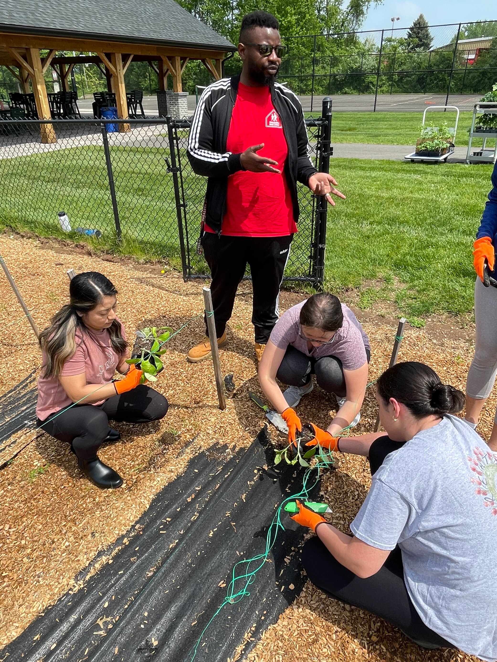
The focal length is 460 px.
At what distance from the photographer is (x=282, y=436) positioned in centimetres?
254

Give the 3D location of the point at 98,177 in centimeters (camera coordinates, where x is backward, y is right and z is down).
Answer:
(-867, -285, -293)

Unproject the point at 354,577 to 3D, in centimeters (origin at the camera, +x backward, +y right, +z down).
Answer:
(-162, 38, 88)

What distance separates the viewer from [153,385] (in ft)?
9.96

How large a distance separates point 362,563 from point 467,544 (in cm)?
32

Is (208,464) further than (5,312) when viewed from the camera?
No

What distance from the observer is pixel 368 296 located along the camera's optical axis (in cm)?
403

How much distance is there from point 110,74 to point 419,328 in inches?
627

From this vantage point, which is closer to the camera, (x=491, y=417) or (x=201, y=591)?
(x=201, y=591)

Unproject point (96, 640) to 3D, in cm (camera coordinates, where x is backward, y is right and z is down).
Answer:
(-165, -55, 112)

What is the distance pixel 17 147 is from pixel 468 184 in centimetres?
1036

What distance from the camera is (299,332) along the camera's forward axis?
8.05ft

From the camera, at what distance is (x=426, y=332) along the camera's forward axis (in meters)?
3.52

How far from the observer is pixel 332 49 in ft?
80.0

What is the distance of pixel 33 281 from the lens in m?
4.43

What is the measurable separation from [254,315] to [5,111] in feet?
57.0

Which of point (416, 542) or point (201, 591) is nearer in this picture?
point (416, 542)

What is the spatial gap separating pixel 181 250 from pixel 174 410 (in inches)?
84.1

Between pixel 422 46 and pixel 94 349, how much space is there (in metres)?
24.9

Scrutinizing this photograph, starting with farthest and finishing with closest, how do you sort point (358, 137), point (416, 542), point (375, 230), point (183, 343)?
point (358, 137) > point (375, 230) > point (183, 343) > point (416, 542)

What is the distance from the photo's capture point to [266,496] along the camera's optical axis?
2182 millimetres

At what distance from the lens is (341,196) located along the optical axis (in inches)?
105

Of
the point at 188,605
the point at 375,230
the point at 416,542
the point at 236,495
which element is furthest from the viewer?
the point at 375,230
